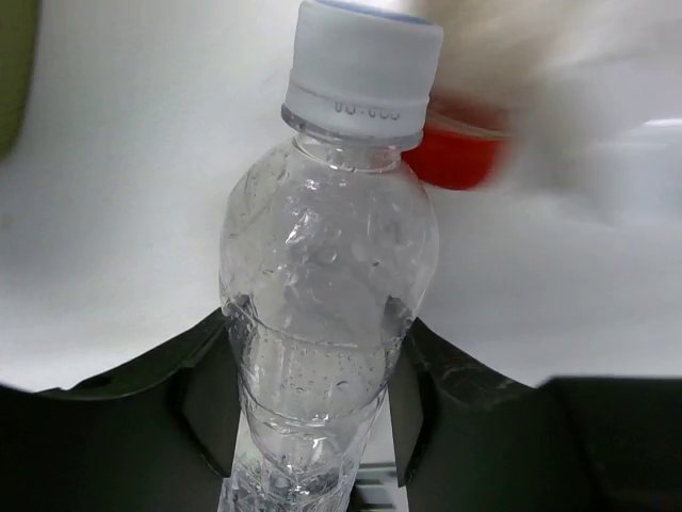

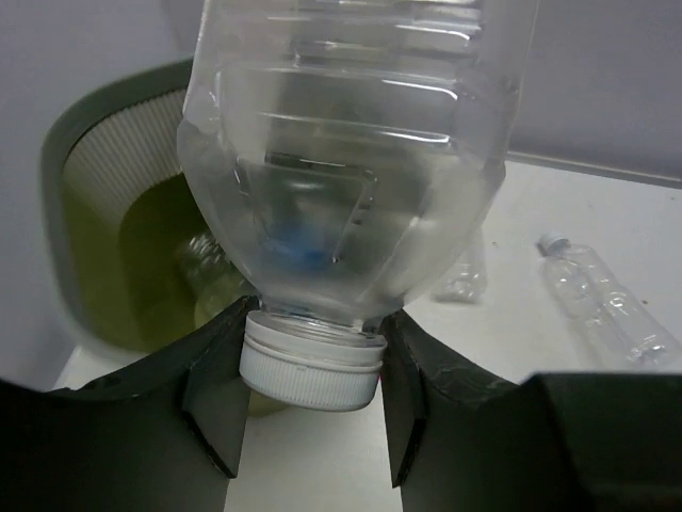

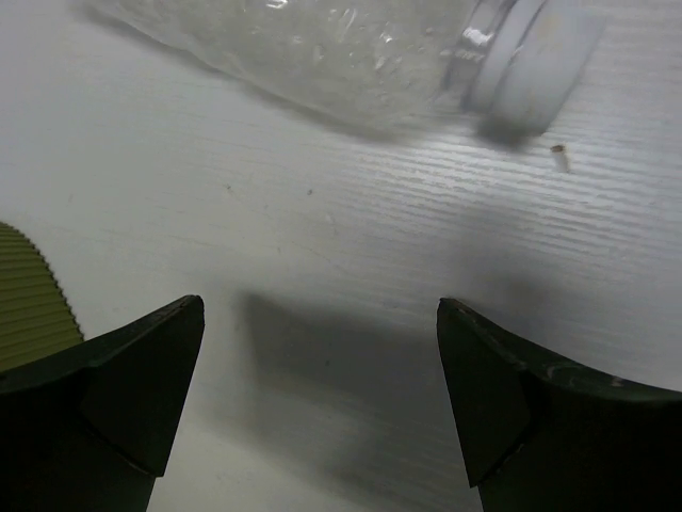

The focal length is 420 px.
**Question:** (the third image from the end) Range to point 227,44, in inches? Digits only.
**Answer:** 5.7

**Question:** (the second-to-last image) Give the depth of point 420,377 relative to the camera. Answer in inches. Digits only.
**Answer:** 3.2

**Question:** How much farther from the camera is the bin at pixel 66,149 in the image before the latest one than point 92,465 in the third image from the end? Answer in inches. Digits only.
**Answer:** 10.0

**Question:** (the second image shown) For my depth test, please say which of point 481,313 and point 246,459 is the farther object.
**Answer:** point 481,313

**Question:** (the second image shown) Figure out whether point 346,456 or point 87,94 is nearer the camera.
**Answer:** point 87,94

